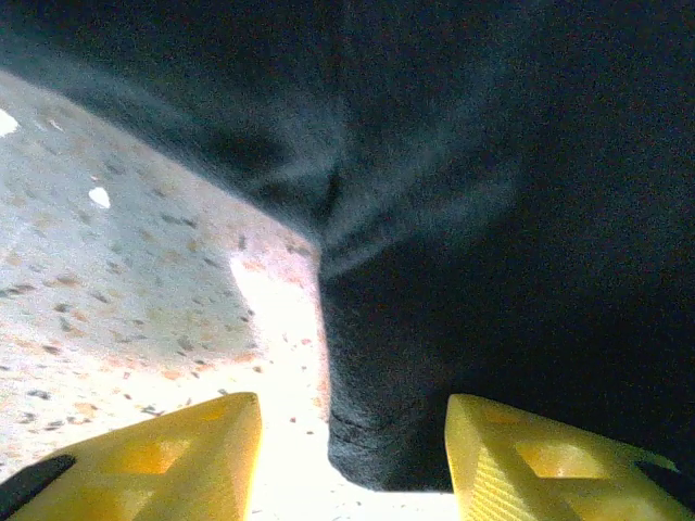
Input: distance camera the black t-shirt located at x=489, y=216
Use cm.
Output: I'd estimate 8.9 cm.
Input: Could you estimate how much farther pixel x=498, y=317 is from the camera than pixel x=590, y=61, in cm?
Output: Roughly 2.5 cm.
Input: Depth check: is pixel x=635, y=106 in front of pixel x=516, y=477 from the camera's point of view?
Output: No
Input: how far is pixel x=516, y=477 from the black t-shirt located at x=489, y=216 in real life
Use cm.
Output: That's roughly 5.0 cm.
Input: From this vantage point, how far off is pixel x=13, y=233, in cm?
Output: Approximately 7.4 cm.
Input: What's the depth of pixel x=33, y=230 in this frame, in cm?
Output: Roughly 7.5 cm.
